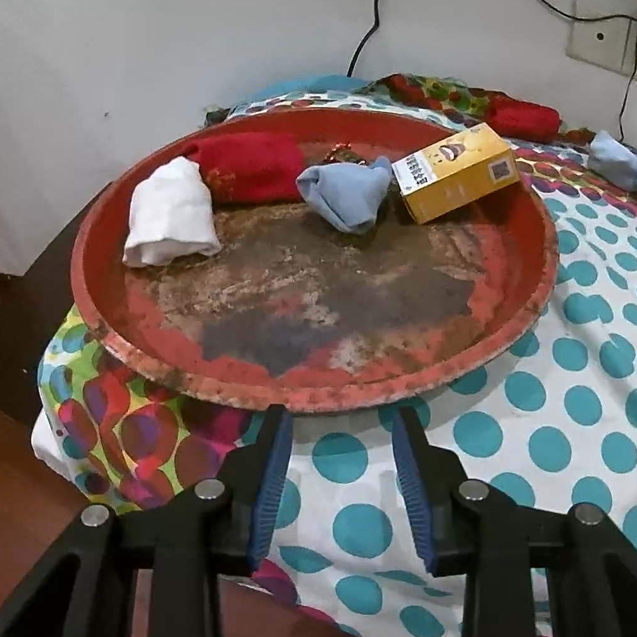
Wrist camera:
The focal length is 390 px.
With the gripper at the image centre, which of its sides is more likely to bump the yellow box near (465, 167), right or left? Right.
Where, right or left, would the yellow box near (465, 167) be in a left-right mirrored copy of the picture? Left.
